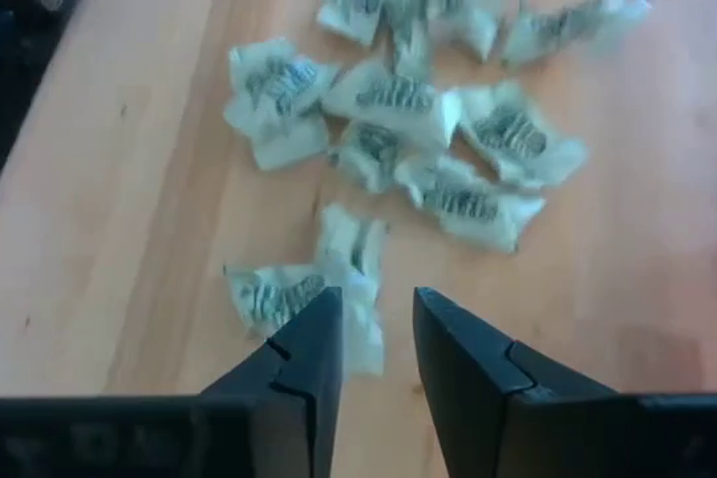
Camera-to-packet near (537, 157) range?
about 16 cm
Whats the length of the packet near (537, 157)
about 5 cm
